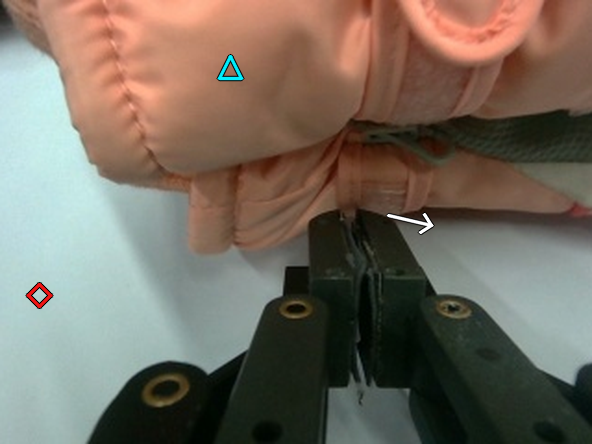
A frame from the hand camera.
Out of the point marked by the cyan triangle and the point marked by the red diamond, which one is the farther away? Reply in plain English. For the point marked by the cyan triangle versus the point marked by the red diamond, the deeper object is the point marked by the red diamond.
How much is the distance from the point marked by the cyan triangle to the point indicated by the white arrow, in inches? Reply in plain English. The real-world distance between the point marked by the cyan triangle and the point indicated by the white arrow is approximately 2.8 inches.
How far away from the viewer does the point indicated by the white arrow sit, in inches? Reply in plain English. Along the camera's viewing axis, the point indicated by the white arrow is 4.3 inches out.
